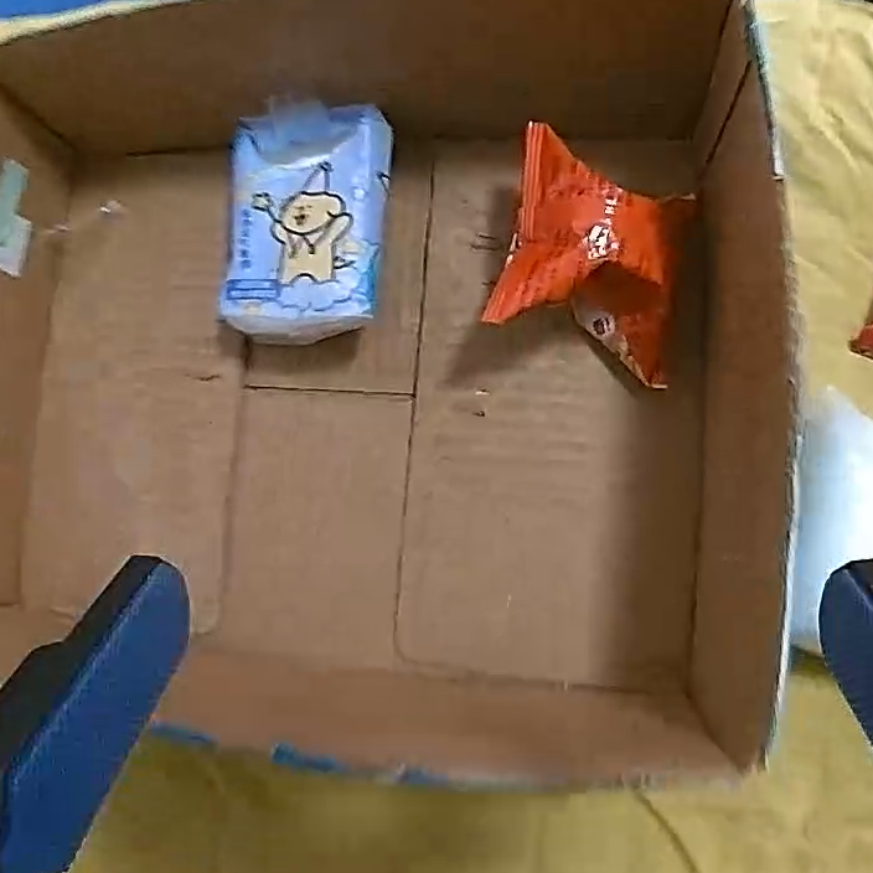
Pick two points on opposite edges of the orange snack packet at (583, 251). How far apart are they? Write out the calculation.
True span ≈ 6.3 cm
Opposite edges: (513, 235), (675, 273)
Span in pixels = √((675 − 513)² + (273 − 235)²) = 166 px
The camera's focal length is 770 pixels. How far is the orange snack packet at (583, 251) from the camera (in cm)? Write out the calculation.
Distance from the camera = focal length × true span ÷ span in pixels = 770 × 6.3 ÷ 166 = 29.2 cm
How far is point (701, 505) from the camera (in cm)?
29.7
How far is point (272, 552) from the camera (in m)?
0.312
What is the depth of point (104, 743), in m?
0.080
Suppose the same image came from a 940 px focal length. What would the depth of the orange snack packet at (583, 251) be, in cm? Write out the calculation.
Distance from the camera = focal length × true span ÷ span in pixels = 940 × 6.3 ÷ 166 = 35.7 cm
